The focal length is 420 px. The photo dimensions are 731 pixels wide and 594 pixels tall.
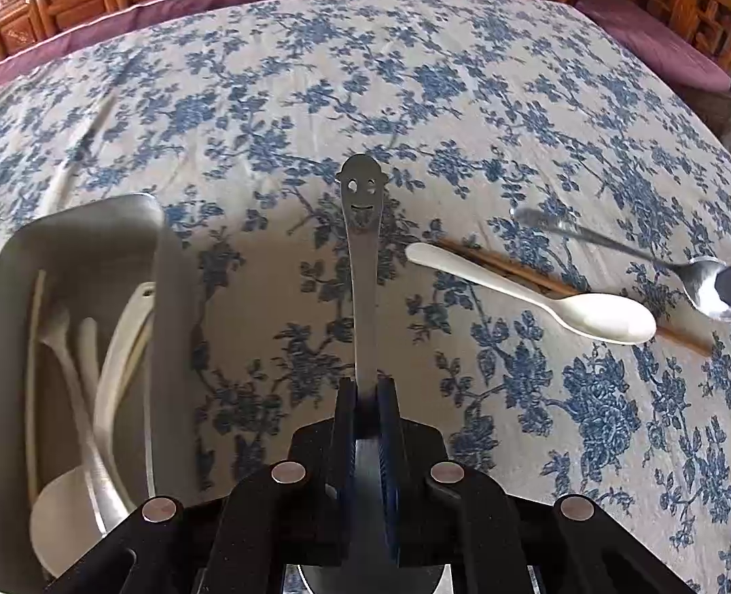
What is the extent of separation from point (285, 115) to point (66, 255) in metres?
0.21

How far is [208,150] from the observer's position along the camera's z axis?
29.9 centimetres

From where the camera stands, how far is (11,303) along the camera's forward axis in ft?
0.62

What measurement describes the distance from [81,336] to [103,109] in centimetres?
27.6

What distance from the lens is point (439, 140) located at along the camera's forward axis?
1.005ft

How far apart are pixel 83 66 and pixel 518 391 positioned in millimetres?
621

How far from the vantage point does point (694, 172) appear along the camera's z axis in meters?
0.31

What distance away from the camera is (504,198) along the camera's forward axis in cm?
27.6

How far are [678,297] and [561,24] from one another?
1.550 ft

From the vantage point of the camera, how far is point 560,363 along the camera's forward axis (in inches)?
8.44

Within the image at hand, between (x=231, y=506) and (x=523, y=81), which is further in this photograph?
(x=523, y=81)

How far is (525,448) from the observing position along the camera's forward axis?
0.19 meters

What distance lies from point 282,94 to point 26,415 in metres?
0.33

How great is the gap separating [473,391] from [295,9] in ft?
1.70

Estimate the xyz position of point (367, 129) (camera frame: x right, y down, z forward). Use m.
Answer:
(0.001, -0.132, 0.311)

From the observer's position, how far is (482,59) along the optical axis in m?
0.38

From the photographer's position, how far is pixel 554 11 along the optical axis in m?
0.50

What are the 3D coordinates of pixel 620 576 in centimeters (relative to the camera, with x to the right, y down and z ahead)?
(4.0, 4.4, 4.6)

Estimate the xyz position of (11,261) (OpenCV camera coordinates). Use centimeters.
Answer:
(-21.9, -2.0, 18.8)

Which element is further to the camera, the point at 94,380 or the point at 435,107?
the point at 435,107

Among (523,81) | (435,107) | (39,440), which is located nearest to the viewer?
(39,440)

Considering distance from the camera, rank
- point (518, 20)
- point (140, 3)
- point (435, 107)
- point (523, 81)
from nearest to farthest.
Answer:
point (435, 107) < point (523, 81) < point (518, 20) < point (140, 3)

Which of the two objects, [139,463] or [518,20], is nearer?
[139,463]
